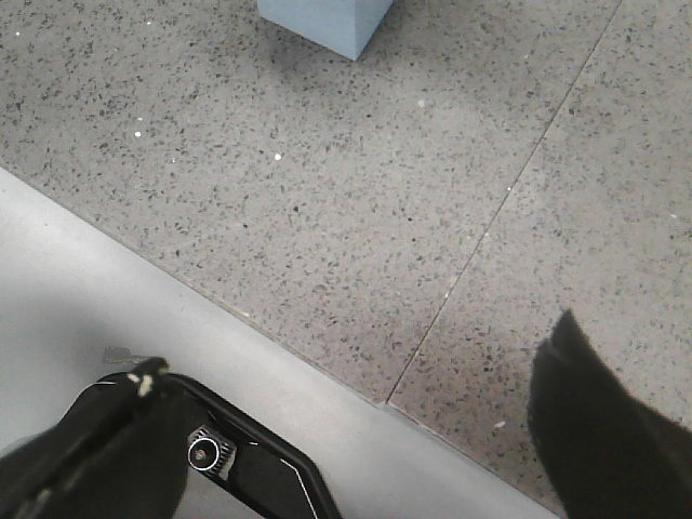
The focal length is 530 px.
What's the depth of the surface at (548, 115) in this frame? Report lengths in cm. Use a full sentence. Relative to the camera, the surface at (548, 115) sits at a depth of 27.4 cm.
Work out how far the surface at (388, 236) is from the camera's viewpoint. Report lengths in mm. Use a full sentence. Seen from the camera, the surface at (388, 236) lies at a depth of 258 mm.
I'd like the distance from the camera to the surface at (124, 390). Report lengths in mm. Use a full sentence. From the lens, the surface at (124, 390) is about 84 mm away.
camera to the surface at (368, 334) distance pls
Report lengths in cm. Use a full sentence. The camera is separated from the surface at (368, 334) by 24.6 cm.
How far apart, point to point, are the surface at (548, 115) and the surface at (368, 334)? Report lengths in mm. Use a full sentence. The estimated distance from the surface at (368, 334) to the surface at (548, 115) is 146 mm.
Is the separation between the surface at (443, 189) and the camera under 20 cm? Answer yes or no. No
